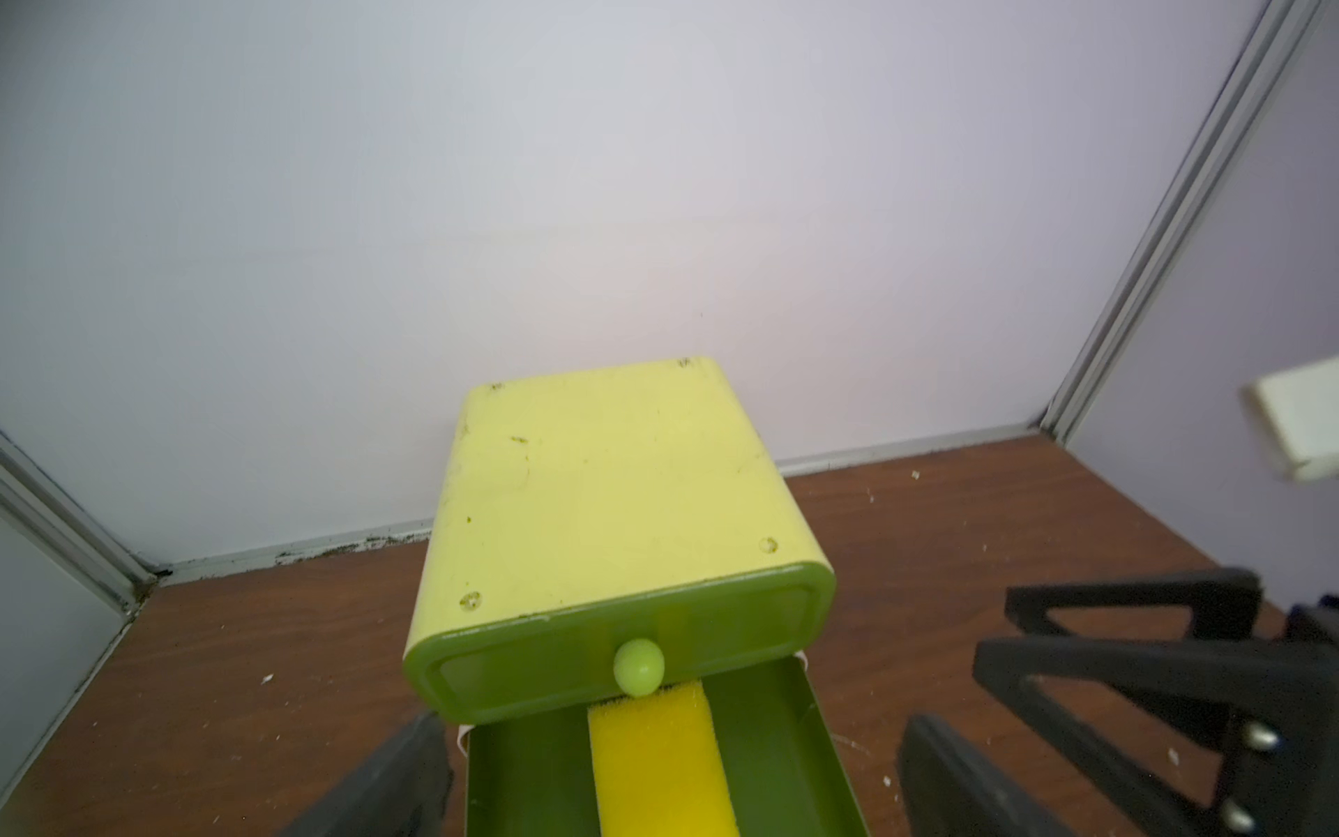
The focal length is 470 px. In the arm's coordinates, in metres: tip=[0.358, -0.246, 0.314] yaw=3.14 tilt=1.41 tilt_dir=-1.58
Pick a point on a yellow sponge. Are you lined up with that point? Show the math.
Yellow sponge: at (657, 761)
Spot straight below the gripper: below the picture
Error right in the picture ≈ -0.004 m
Error up in the picture ≈ 0.065 m
Picture right, in the arm's axes = (cos(yaw), sin(yaw)) = (cos(3.14), sin(3.14)) = (-1.000, 0.002)
Picture up, in the arm's axes = (-sin(yaw), cos(yaw)) = (-0.002, -1.000)
Move = error right × picture right + error up × picture up = -0.004 × (-1.000, 0.002) + 0.065 × (-0.002, -1.000) = (0.004, -0.065) m
Target = tip + move = (0.358, -0.246) + (0.004, -0.065) = (0.362, -0.311) m
Length of the move = √(0.004² + (-0.065)²) = 0.065 m
Lined up (within 0.02 m)? 0.065 ≥ 0.02, so no
